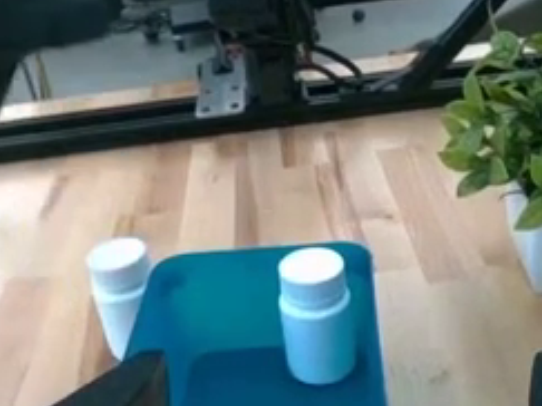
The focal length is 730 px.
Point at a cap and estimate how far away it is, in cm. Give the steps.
Pixel: (313, 268)
Edges: (279, 277), (344, 277)
Span in the image = 344 - 279 = 65 px
Actual span ~ 3.2 cm
Distance = focal length * actual span / span in the image = 730 * 3.2 / 65 = 35.9 cm
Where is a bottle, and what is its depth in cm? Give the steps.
Pixel: (317, 320)
Edges: (281, 320), (352, 312)
Span in the image = sqrt((352 - 281)**2 + (320 - 312)**2) = 71 px
Actual span ~ 3.6 cm
Distance = focal length * actual span / span in the image = 730 * 3.6 / 71 = 37.0 cm
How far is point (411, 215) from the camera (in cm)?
48.3
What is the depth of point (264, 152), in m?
0.577
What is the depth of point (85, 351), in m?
0.408
